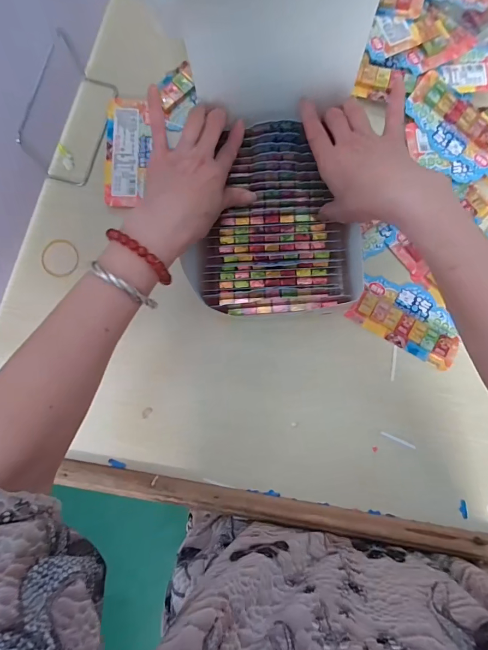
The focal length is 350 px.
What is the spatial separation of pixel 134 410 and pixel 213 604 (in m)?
0.232

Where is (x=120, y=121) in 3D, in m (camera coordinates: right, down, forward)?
(-0.159, -0.262, 0.452)

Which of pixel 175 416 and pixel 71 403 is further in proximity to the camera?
pixel 175 416

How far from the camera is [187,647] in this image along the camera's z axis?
0.621 ft

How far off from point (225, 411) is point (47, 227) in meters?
0.320

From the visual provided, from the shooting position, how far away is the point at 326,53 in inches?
20.88

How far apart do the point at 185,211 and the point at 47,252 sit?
254 mm

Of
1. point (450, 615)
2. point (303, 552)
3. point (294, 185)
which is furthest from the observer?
point (294, 185)

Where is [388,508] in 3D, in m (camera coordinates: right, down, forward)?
(0.168, 0.213, 0.409)

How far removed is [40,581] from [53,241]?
385 mm

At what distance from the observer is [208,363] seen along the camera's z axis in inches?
17.10

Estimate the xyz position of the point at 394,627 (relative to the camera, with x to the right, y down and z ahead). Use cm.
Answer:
(10.4, 20.9, 24.3)

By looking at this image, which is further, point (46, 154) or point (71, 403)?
point (46, 154)

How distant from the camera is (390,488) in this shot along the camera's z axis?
0.412 metres

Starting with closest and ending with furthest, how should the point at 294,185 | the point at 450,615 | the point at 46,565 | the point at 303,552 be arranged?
the point at 46,565
the point at 450,615
the point at 303,552
the point at 294,185

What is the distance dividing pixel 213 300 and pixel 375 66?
1.213ft

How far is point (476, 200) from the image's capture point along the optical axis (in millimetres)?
448

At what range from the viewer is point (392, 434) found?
1.376ft

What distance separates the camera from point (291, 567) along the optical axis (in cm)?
30.6

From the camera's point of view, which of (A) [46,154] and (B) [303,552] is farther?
(A) [46,154]

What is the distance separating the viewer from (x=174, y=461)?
41.1 cm

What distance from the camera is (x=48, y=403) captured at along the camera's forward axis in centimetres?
22.6

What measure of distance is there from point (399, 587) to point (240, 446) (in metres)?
0.199
